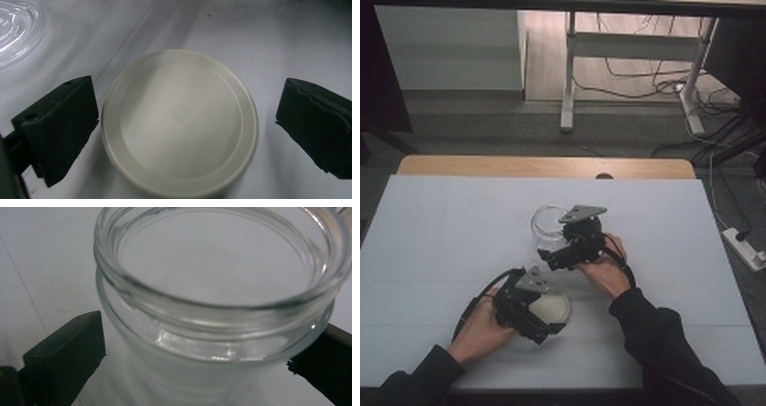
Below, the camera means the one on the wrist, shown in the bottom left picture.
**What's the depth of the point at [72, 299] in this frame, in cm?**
17cm

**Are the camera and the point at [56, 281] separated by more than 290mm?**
no

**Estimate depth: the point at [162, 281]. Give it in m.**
0.19m

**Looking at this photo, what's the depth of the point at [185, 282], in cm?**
19cm

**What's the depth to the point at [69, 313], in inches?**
6in

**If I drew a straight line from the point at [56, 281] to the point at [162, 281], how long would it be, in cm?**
11cm

